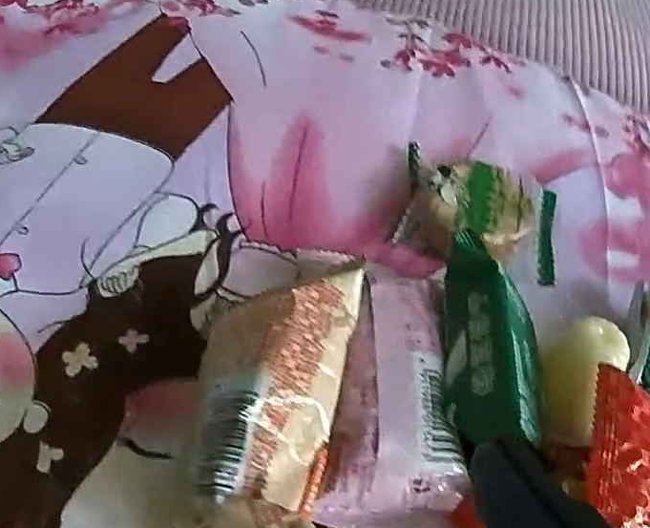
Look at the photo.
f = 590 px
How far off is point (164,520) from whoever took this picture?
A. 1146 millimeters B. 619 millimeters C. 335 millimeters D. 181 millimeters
D.
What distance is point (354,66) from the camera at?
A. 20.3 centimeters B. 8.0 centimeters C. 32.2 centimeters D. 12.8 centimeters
C.
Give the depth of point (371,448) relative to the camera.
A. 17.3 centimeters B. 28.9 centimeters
A.
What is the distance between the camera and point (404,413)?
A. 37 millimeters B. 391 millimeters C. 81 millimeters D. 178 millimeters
D.
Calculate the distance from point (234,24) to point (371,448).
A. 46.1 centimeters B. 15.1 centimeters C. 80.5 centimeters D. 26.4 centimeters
D.
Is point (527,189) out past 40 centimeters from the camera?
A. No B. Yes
A.
